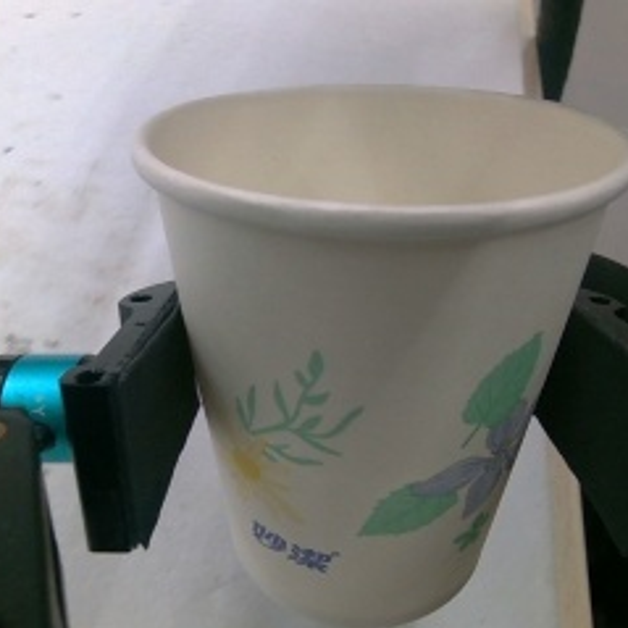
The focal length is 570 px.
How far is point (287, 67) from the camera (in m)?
0.250
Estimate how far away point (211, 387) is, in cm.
8.2
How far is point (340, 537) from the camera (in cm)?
8.1
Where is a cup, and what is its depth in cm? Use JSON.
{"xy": [374, 327], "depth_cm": 6.3}
